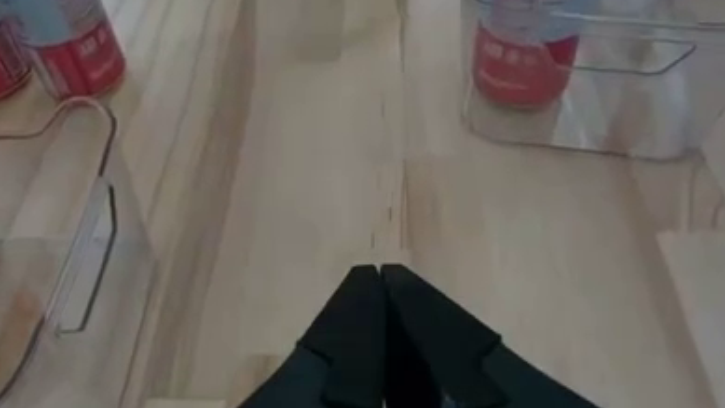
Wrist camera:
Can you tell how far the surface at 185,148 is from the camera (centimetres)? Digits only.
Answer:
41.6
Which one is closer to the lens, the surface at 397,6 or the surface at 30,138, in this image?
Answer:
surface at 30,138
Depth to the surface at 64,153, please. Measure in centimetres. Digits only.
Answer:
41.7
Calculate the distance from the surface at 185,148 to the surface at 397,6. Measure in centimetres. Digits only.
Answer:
22.2
